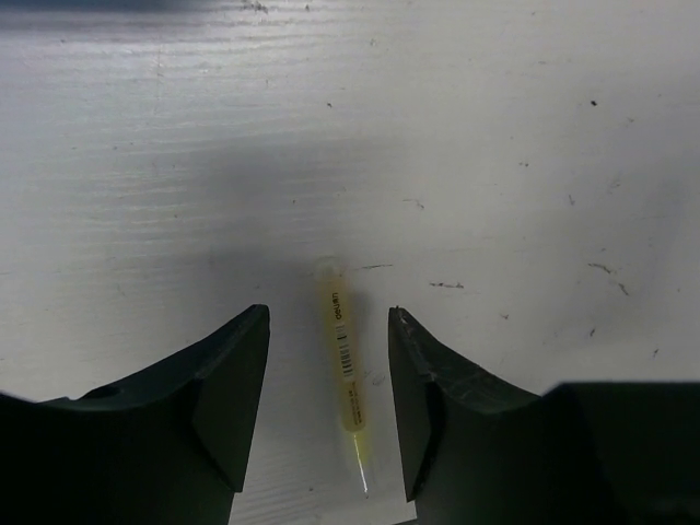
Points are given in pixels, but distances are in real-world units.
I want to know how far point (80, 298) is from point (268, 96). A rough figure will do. 4 in
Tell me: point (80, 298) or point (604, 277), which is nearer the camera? Point (80, 298)
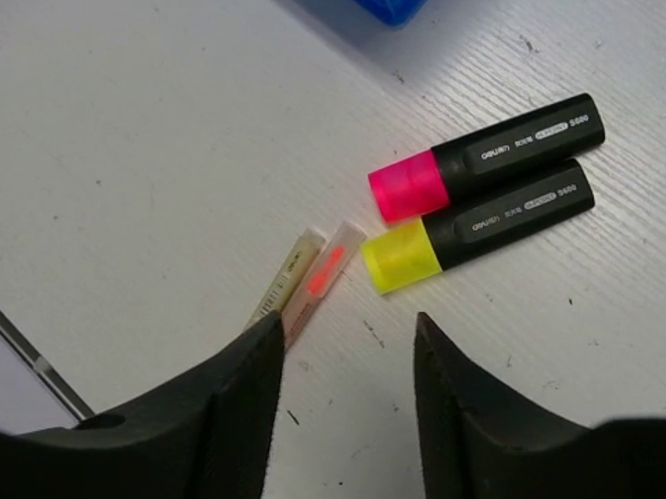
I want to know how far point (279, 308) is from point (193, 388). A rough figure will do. 7 in
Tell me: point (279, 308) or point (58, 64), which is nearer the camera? Point (279, 308)
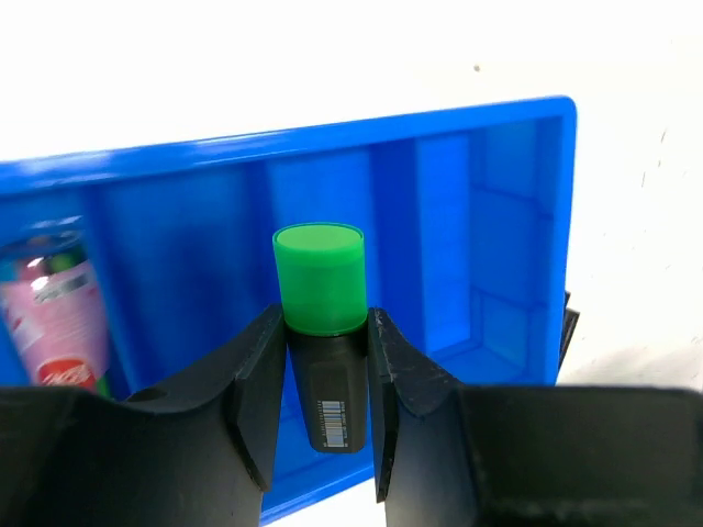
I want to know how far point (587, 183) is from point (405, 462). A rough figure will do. 15 in
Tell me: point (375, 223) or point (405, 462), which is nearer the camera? Point (405, 462)
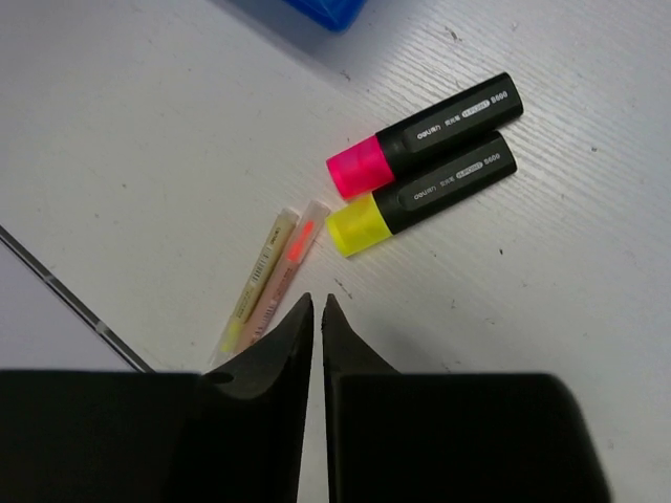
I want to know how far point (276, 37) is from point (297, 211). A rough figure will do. 4 in
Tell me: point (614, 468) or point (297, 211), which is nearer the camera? Point (614, 468)
